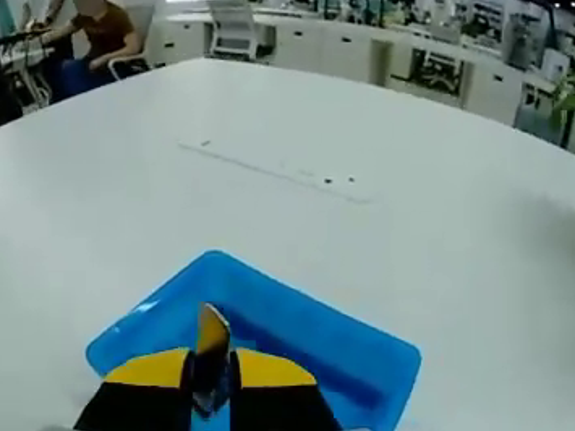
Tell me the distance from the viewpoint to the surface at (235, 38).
That's 252.3 centimetres.
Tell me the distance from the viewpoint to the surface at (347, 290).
That's 29.8 centimetres.
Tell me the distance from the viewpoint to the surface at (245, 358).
That's 9.8 centimetres.
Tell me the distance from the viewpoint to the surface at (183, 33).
That's 269.7 centimetres.
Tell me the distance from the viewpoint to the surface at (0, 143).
That's 46.2 centimetres.
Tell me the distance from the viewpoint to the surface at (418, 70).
That's 399.4 centimetres.
